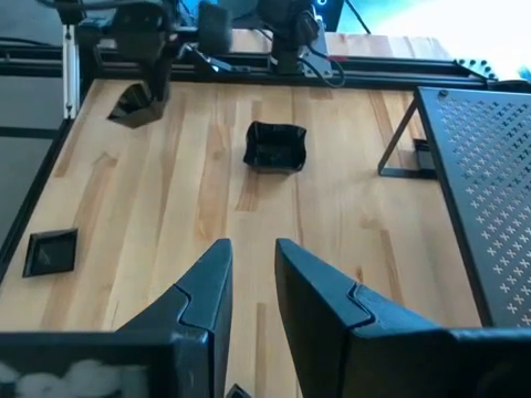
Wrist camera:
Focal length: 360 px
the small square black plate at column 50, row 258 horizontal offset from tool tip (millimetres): left: 238
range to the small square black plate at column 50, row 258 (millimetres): 460
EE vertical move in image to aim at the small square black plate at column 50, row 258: down
